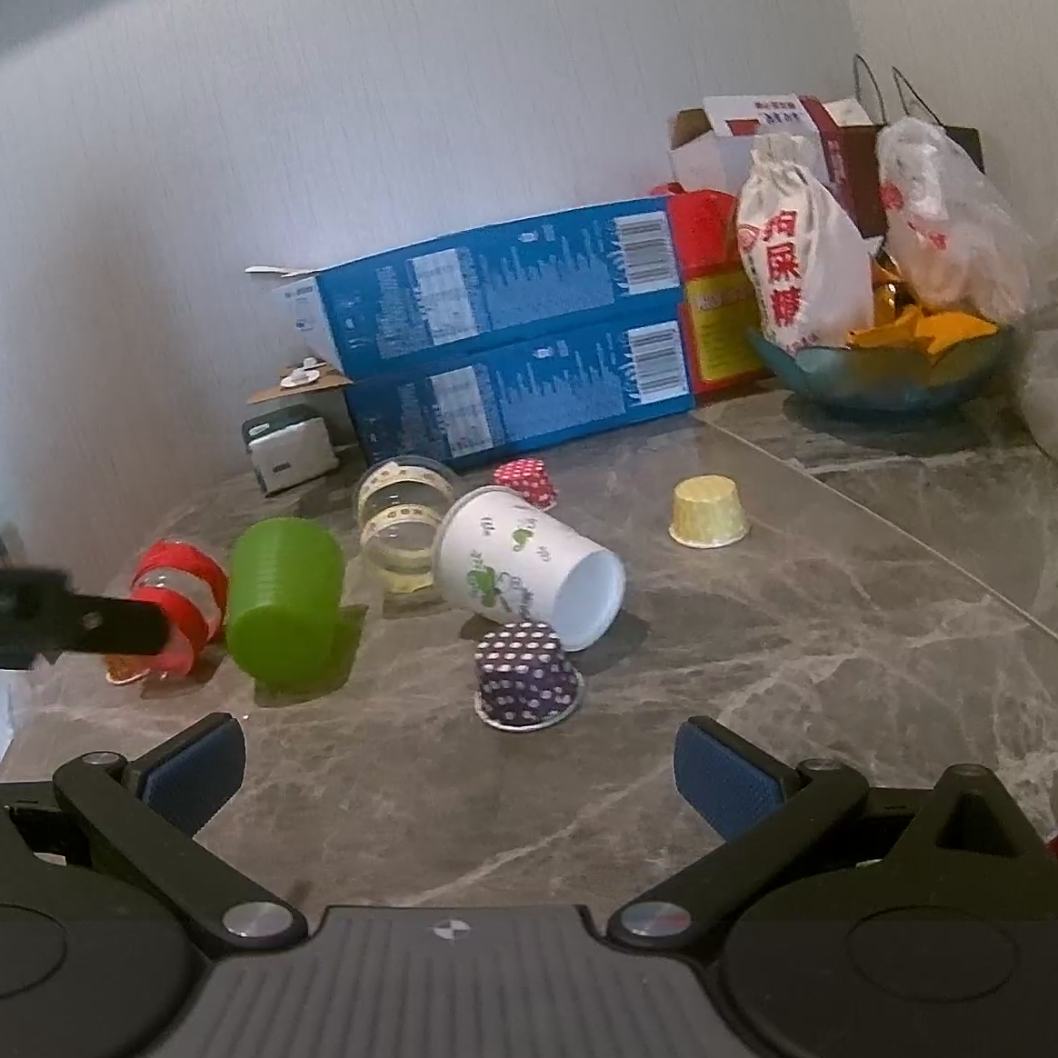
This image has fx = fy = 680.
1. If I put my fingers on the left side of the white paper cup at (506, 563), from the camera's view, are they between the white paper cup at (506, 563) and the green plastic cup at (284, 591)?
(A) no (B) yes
B
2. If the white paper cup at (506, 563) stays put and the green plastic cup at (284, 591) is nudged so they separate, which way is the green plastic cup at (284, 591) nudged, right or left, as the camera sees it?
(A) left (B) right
A
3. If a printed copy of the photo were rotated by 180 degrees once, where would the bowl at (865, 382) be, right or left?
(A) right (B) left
B
